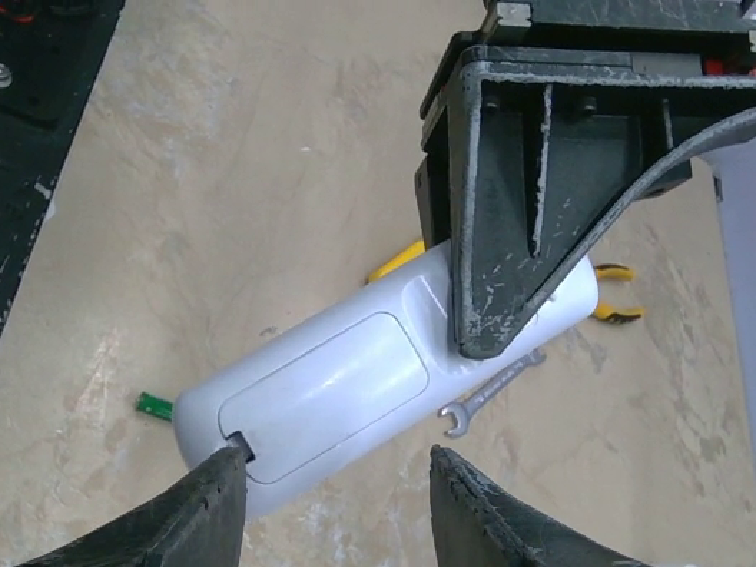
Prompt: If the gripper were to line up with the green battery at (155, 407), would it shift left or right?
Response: Left.

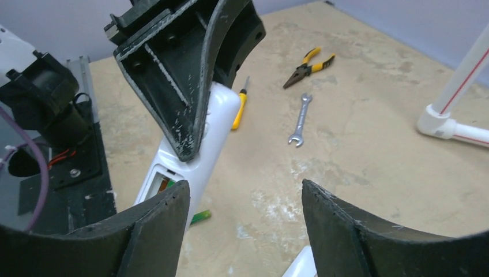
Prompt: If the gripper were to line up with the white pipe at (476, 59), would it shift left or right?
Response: Right.

